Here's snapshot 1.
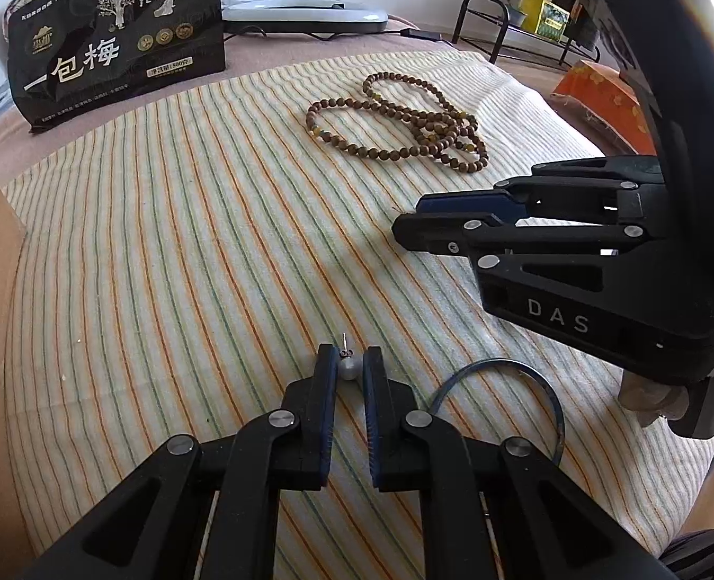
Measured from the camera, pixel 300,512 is 9.3 cm away.
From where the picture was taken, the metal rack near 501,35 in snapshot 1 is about 118.1 cm away.
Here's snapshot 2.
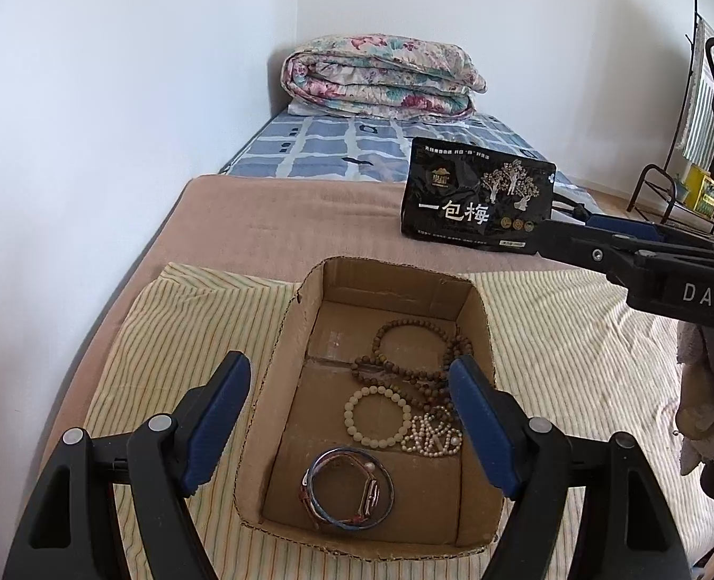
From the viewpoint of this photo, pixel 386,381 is 29.6 cm away.
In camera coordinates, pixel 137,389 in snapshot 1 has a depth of 10.3 cm.
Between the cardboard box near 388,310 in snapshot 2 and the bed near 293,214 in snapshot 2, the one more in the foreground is the cardboard box.
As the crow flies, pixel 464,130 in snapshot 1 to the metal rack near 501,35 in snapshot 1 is 168.0 cm.
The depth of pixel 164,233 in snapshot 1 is 14.0 cm.
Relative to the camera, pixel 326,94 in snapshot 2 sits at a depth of 97.9 cm.
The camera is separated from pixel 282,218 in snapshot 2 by 49.9 cm.
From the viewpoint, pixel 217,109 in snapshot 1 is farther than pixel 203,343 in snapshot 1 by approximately 8.0 cm.
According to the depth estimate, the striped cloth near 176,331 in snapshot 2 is 31.6 cm from the camera.
